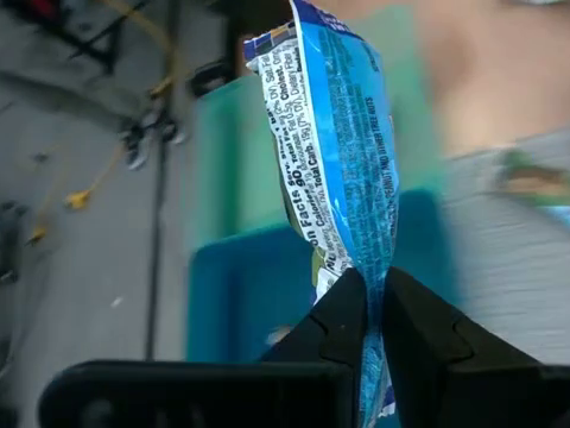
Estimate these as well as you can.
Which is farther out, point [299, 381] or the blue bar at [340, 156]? The blue bar at [340, 156].
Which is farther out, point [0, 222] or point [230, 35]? Point [0, 222].
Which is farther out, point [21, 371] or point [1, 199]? Point [1, 199].
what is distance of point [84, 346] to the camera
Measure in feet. 6.9 ft.
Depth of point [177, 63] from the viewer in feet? 7.7 ft.
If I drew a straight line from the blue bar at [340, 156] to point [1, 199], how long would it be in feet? 12.7 ft.
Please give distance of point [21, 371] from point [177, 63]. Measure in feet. 6.6 ft.
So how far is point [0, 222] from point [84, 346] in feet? 4.4 ft.
